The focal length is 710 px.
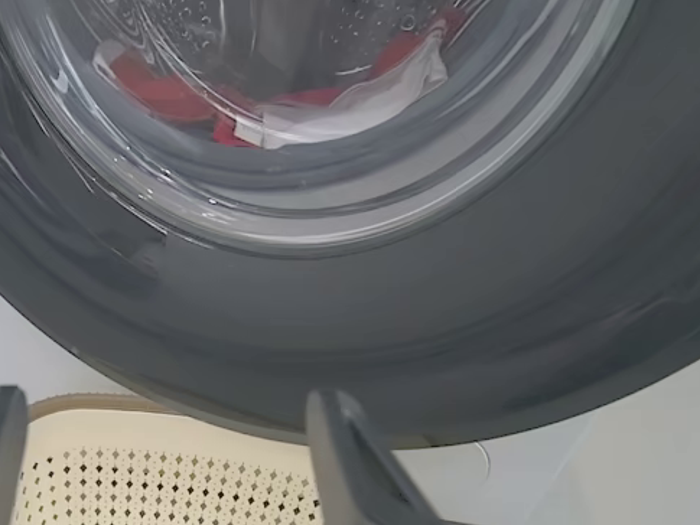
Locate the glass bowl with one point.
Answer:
(295, 3)

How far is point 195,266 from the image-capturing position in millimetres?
391

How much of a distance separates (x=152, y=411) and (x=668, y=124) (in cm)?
34.1

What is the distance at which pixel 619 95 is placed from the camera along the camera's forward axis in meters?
0.367

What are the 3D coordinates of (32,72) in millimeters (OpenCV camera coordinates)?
(-175, -108, 377)

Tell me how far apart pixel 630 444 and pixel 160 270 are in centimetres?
58.3

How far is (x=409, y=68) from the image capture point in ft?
1.408

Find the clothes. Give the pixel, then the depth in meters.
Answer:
[334, 120], 0.430 meters

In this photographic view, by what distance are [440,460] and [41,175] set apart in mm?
370

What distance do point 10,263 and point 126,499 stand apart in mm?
232

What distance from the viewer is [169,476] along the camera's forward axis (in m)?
0.507

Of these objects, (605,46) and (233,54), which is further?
(233,54)

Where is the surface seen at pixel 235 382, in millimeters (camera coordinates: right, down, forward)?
(-60, 65, 373)

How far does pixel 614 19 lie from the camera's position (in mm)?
362

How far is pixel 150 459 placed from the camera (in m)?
0.496

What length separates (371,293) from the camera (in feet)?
1.312

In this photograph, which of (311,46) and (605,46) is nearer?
(605,46)

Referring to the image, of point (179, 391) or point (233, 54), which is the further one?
point (233, 54)

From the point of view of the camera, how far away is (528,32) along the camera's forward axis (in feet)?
1.290
